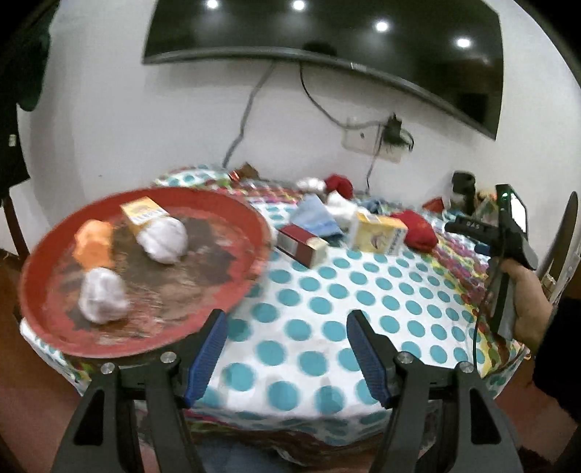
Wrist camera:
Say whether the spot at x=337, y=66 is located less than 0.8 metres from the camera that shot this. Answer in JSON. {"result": true}
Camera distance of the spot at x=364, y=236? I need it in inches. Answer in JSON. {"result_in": 12.3}
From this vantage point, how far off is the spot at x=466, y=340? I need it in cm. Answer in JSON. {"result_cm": 18.8}
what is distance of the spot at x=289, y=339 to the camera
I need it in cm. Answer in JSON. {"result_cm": 17.8}
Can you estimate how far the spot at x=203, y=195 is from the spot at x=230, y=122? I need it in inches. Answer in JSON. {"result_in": 10.3}
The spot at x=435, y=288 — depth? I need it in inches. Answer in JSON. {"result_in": 10.7}
